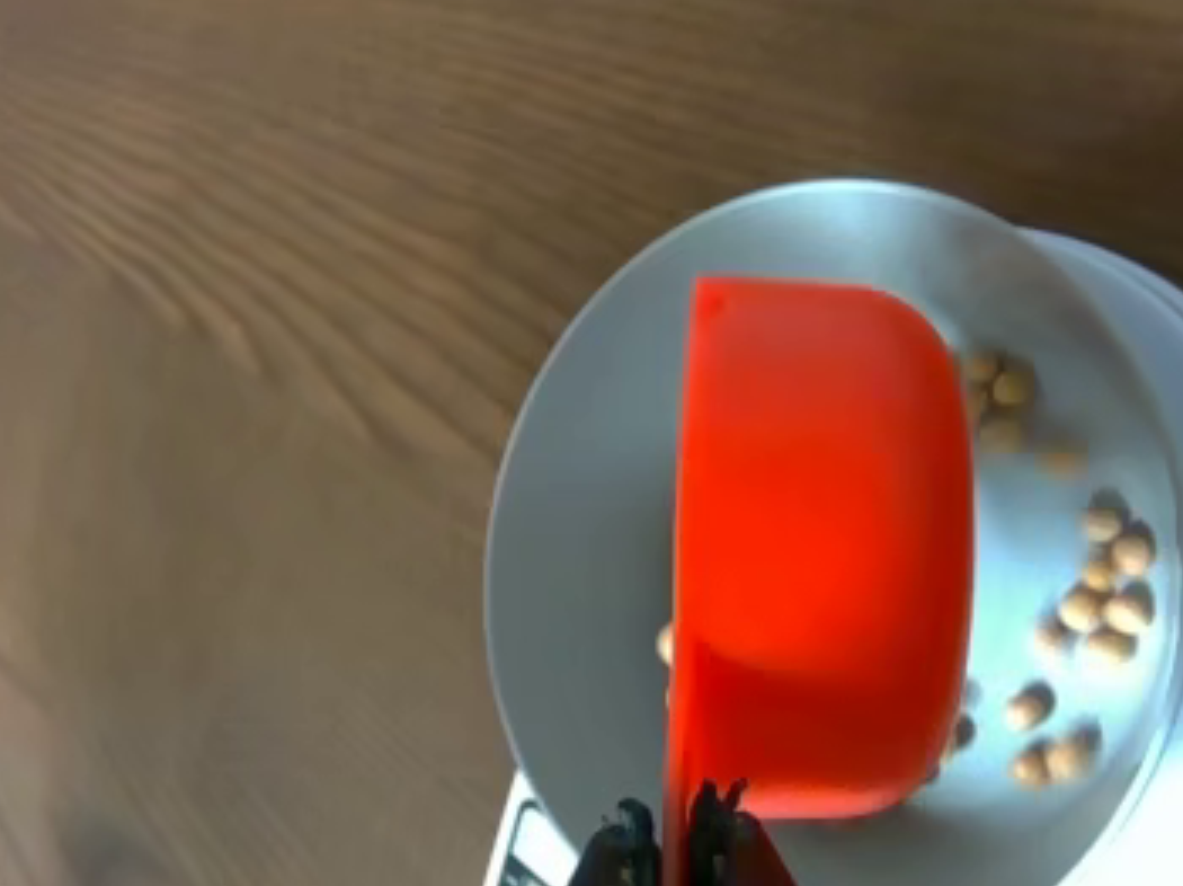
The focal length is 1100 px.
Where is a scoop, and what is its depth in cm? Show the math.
Pixel: (826, 434)
Edges: (812, 815), (834, 285)
Apparent size = √((834 − 812)² + (815 − 285)²) = 530 px
Actual size ≈ 5.5 cm
Depth = focal length × actual size / apparent size = 1100 × 5.5 / 530 = 11.4 cm
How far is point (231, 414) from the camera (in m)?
0.414
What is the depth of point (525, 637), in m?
0.202
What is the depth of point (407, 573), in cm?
34.4
